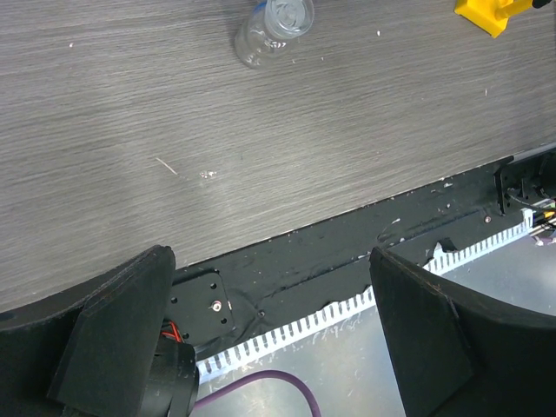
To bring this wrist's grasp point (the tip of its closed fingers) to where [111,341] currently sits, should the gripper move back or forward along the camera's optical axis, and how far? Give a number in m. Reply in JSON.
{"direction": "back", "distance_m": 0.057}

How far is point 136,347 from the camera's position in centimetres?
10.9

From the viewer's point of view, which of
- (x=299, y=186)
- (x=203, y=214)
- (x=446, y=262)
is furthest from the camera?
(x=446, y=262)

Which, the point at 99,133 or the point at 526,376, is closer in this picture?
the point at 526,376

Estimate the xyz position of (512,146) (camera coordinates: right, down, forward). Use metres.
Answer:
(0.339, -0.093, 0.490)

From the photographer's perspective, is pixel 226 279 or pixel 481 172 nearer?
pixel 226 279

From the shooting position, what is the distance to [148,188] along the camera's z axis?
0.320m

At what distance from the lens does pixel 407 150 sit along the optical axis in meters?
0.423

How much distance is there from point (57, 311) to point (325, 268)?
1.128 ft

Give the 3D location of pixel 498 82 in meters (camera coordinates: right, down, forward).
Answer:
(0.302, -0.177, 0.464)

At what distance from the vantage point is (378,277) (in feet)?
0.451

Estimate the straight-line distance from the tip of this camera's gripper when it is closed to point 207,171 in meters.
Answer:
0.208

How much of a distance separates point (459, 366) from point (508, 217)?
523mm

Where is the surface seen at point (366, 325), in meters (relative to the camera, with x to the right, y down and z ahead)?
(0.111, 0.146, 0.432)

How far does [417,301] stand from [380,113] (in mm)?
342

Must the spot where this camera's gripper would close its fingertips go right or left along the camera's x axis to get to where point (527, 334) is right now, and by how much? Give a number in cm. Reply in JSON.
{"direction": "right", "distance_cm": 4.6}

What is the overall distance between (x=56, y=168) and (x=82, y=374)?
0.878 feet

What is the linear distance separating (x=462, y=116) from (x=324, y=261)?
26.9 centimetres

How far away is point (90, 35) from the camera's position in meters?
0.287

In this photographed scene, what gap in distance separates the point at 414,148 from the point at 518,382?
402 mm

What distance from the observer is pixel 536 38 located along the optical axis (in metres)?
0.480

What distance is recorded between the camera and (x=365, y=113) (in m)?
0.395

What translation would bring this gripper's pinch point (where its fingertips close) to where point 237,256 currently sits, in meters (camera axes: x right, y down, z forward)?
(-0.040, 0.031, 0.211)

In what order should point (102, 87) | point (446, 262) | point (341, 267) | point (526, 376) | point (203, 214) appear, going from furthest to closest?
1. point (446, 262)
2. point (341, 267)
3. point (203, 214)
4. point (102, 87)
5. point (526, 376)

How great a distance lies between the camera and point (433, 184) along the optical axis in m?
0.445

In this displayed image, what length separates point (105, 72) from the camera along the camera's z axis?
0.295m
